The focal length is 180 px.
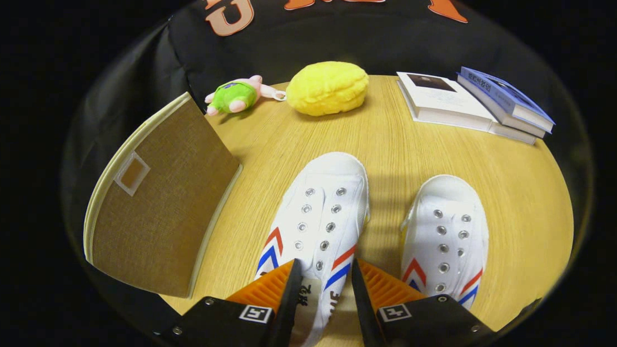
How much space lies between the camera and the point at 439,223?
112 millimetres

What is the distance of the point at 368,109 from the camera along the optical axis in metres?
0.324

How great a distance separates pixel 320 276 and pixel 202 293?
0.608 ft

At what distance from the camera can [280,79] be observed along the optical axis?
0.703 m

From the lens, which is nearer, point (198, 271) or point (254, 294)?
point (254, 294)

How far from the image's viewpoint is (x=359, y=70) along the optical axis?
0.269m

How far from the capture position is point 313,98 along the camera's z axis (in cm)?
27.6

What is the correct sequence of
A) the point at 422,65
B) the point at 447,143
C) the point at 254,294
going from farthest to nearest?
1. the point at 422,65
2. the point at 447,143
3. the point at 254,294

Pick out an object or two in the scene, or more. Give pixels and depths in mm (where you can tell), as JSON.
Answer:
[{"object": "yellow plush", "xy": [328, 88], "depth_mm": 262}, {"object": "brown fabric storage box", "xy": [160, 204]}]

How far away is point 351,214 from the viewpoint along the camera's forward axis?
139 millimetres

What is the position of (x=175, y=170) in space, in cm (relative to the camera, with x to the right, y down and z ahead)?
(-15.7, -0.8, 17.4)

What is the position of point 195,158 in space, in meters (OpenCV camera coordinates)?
(-0.145, -0.026, 0.203)

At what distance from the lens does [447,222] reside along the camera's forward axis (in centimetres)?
11.0

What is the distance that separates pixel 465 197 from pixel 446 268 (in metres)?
0.079

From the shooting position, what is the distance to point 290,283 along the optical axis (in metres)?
0.096

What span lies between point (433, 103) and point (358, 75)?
14.4cm

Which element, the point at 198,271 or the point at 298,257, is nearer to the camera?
the point at 298,257

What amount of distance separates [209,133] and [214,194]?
0.099m
